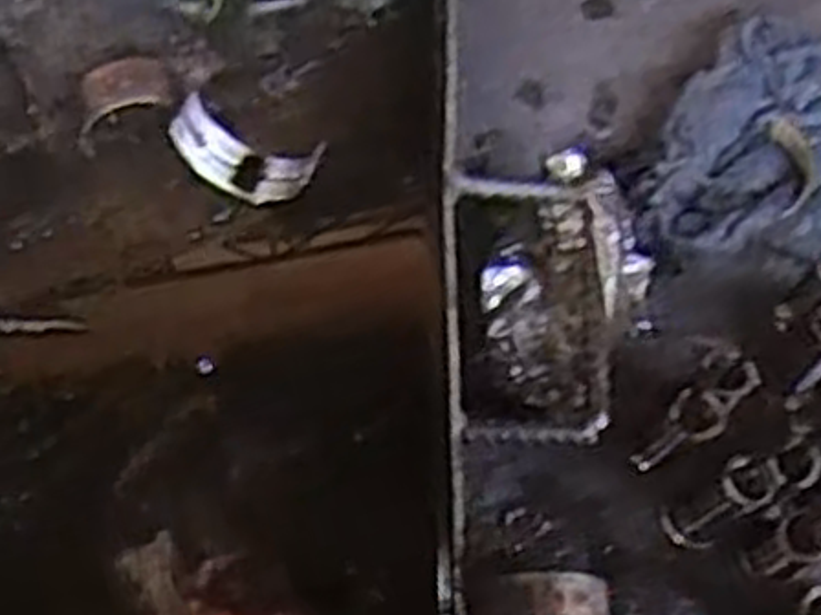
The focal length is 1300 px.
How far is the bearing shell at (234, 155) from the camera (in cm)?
64.9
